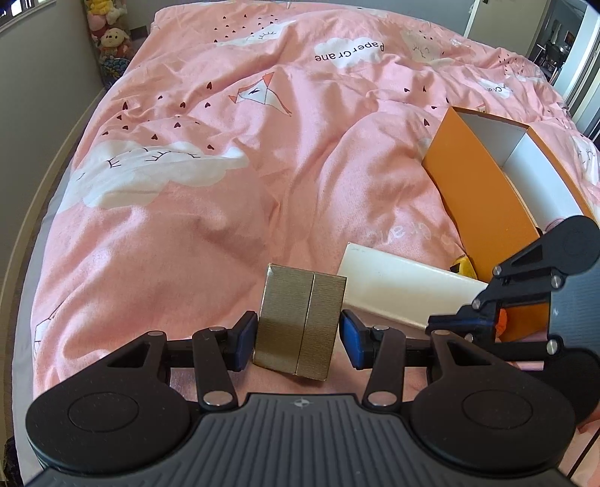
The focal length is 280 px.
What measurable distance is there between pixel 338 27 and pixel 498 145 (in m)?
0.460

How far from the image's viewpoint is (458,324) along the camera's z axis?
0.546 feet

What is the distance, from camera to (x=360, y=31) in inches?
20.17

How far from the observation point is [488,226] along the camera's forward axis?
0.280m

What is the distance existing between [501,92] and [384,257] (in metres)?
0.828

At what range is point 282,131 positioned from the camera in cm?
37.3

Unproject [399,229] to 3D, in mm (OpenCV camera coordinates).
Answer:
(110, -24, 301)

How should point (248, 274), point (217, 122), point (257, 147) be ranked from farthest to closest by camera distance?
point (217, 122) > point (257, 147) > point (248, 274)

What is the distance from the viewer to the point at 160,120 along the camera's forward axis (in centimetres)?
36.1

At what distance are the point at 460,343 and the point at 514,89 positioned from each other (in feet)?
3.402

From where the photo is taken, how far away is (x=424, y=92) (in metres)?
0.499

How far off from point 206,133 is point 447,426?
411 mm

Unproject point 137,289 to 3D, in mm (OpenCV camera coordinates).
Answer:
(-103, 24, 156)

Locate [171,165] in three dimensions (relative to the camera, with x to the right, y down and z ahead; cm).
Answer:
(-12.8, -8.4, 24.9)

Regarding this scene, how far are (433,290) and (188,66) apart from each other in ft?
1.928

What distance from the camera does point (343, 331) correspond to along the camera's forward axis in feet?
0.447

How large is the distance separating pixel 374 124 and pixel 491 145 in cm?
22.0

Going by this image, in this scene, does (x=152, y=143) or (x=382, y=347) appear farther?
(x=152, y=143)

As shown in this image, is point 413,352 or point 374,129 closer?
point 413,352

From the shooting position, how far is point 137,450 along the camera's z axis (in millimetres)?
38

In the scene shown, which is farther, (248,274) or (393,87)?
(393,87)

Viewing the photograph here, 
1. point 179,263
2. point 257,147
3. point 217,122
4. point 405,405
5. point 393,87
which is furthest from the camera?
point 393,87

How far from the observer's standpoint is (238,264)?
0.820 ft
